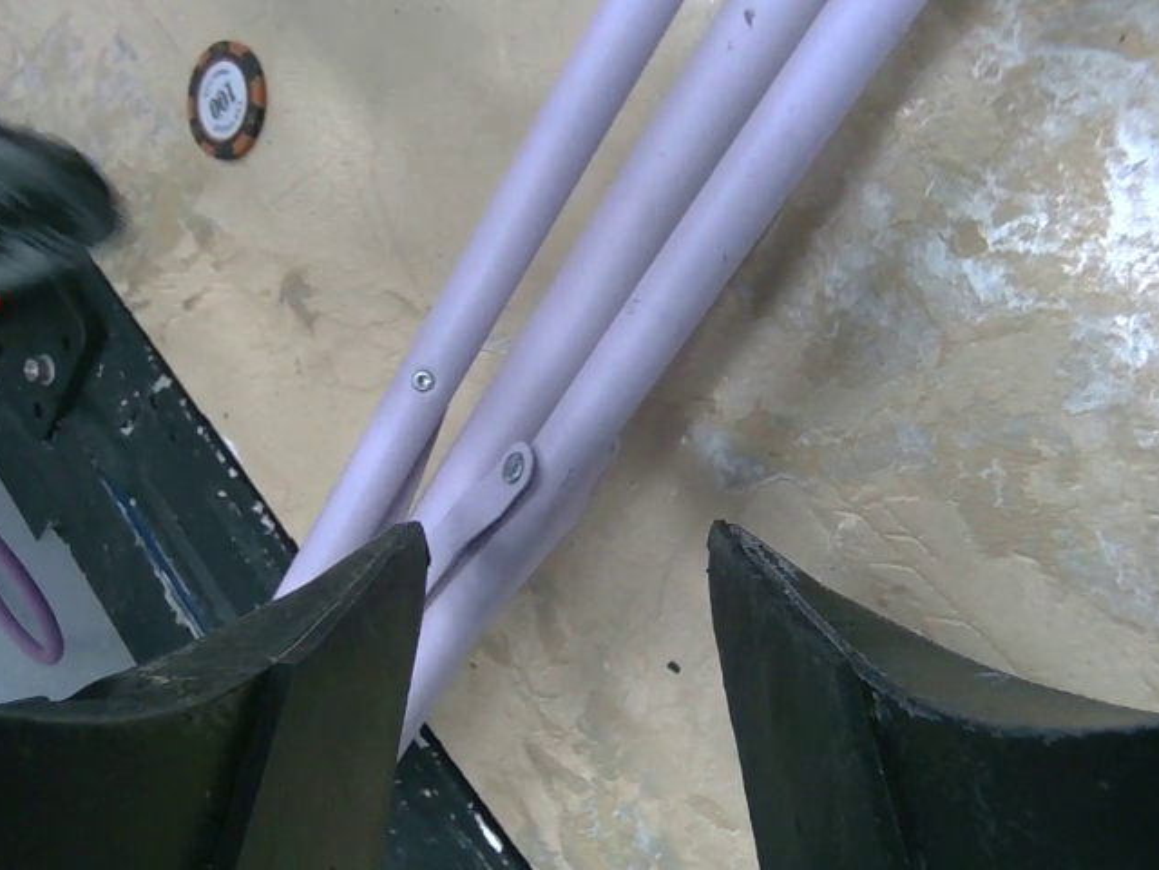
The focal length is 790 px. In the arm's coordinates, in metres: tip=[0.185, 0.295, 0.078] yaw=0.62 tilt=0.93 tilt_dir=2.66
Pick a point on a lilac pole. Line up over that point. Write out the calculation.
Lilac pole: pixel (786, 109)
Spot straight below the gripper: (693, 541)
Error right in the picture: about 0.041 m
Error up in the picture: about 0.082 m
Picture right, in the arm's axes = (cos(yaw), sin(yaw)) = (cos(0.62), sin(0.62)) = (0.814, 0.581)
Picture up, in the arm's axes = (-sin(yaw), cos(yaw)) = (-0.581, 0.814)
Move = error right * picture right + error up * picture up = 0.041 * (0.814, 0.581) + 0.082 * (-0.581, 0.814) = (-0.014, 0.091) m
Goal = tip + move = (0.185, 0.295) + (-0.014, 0.091) = (0.171, 0.386) m
Distance to move = sqrt((-0.014)^2 + 0.091^2) = 0.092 m
Lined up before moving (within 0.02 m)? 0.092 >= 0.02, so no
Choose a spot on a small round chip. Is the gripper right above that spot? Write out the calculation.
Small round chip: pixel (225, 91)
Spot straight below the gripper: (693, 541)
Error right in the picture: about -0.168 m
Error up in the picture: about 0.149 m
Picture right, in the arm's axes = (cos(yaw), sin(yaw)) = (cos(0.62), sin(0.62)) = (0.814, 0.581)
Picture up, in the arm's axes = (-sin(yaw), cos(yaw)) = (-0.581, 0.814)
Move = error right * picture right + error up * picture up = -0.168 * (0.814, 0.581) + 0.149 * (-0.581, 0.814) = (-0.223, 0.024) m
Goal = tip + move = (0.185, 0.295) + (-0.223, 0.024) = (-0.038, 0.319) m
Distance to move = sqrt((-0.223)^2 + 0.024^2) = 0.224 m
Lined up (within 0.02 m)? 0.224 >= 0.02, so no
